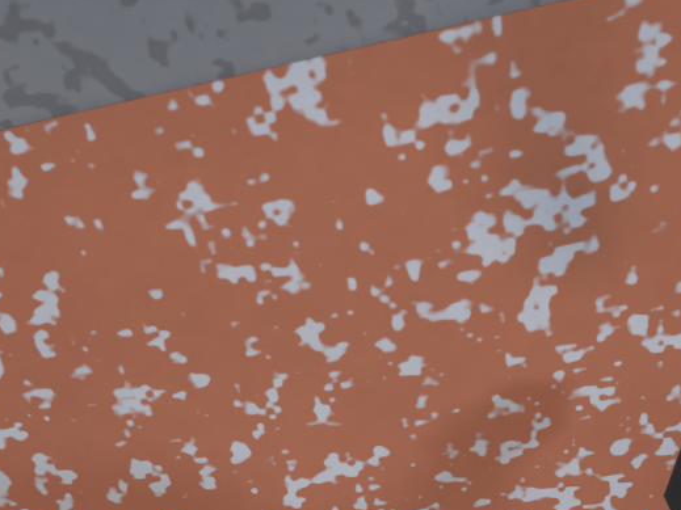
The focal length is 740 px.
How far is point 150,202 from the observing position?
0.121 m

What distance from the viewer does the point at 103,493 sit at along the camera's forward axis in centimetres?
15.6

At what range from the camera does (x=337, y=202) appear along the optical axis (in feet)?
0.401

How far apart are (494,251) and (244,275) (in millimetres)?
43

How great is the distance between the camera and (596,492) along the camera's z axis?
6.25 inches

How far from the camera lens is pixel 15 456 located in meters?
0.150

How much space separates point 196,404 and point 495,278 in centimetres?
6.2

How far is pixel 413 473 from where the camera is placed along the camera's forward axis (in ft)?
0.508

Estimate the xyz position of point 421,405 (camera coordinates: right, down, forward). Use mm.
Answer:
(16, 30, 145)

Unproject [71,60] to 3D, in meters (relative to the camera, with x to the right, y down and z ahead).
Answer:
(-0.040, -0.029, 0.110)

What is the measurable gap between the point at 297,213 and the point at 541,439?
7.1 centimetres

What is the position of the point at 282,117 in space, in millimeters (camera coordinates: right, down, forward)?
(-9, -21, 115)

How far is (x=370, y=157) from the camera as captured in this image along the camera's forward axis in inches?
4.66

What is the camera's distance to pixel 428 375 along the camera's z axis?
14.1 centimetres

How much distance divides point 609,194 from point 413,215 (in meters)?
0.032

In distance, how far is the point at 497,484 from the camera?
0.157 m
